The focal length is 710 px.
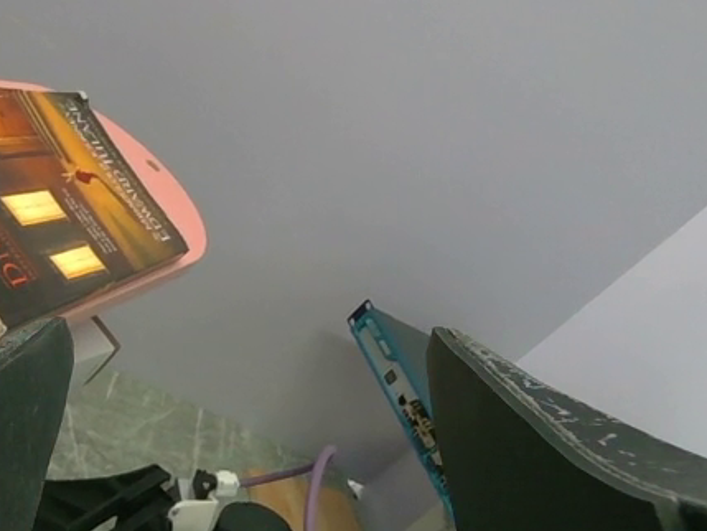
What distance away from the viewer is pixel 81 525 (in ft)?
1.557

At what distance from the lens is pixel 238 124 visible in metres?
0.789

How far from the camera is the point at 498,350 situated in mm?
1159

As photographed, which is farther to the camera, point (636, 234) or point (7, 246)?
point (636, 234)

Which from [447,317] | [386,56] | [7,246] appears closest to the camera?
[7,246]

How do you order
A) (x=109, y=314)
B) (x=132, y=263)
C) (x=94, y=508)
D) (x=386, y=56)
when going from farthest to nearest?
(x=109, y=314), (x=386, y=56), (x=94, y=508), (x=132, y=263)

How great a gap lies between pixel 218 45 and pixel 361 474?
80.7 cm

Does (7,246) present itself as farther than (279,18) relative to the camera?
No

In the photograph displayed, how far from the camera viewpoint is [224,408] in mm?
1058

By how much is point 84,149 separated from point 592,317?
2.967 ft

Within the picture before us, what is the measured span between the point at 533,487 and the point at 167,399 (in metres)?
0.952

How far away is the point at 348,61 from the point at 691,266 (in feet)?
2.008

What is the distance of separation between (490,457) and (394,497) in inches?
45.63

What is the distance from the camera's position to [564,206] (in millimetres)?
1015

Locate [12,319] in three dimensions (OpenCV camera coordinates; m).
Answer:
(-0.140, 0.022, 0.279)

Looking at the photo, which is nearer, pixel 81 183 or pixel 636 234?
pixel 81 183

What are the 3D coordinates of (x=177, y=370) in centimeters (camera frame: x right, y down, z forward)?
(-24.9, 14.7, 98.4)

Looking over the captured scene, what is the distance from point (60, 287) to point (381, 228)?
646 mm

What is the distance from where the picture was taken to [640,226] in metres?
1.084

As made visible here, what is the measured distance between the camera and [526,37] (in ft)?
2.750

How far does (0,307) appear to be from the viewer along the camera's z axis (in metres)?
0.277

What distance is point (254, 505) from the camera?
48.1cm

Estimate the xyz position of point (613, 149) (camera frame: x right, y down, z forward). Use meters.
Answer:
(0.341, -0.154, 0.979)
